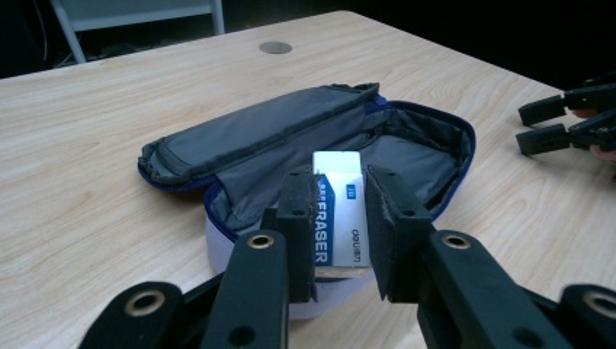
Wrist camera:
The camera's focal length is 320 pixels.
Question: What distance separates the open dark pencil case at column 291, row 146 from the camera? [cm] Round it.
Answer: The depth is 25 centimetres.

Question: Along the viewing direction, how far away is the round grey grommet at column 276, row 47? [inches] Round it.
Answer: 19 inches, roughly.

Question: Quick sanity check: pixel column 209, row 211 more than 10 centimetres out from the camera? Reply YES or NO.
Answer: YES

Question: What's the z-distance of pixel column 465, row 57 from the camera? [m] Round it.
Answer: Estimated at 0.51 metres.

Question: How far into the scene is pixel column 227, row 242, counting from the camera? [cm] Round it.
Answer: Depth: 17 centimetres.

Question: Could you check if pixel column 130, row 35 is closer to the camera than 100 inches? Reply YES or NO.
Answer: YES

